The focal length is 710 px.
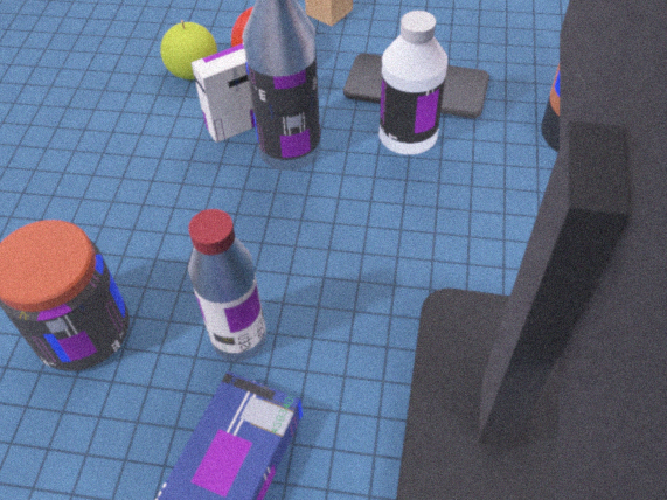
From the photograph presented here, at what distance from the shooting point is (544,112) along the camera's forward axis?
730mm

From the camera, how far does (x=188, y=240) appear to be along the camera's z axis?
0.663m

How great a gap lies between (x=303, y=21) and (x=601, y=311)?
377mm

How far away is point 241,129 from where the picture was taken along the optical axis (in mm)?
743

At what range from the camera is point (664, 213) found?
0.270m

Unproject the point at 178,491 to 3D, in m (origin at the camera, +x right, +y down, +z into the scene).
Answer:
(-0.109, 0.169, 0.489)

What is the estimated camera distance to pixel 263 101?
0.647 metres

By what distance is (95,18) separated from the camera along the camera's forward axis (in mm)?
874

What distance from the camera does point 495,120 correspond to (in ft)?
2.457

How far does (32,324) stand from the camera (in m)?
0.516

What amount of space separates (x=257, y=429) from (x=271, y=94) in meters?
0.296

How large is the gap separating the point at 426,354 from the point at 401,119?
0.239 m

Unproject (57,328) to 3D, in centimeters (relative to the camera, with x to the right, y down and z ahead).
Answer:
(-20.7, 5.9, 52.4)

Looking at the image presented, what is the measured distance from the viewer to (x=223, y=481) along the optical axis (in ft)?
1.615

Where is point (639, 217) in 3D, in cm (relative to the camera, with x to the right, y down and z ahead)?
(12.7, -1.3, 30.0)

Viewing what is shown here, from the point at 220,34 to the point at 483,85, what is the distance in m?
0.315
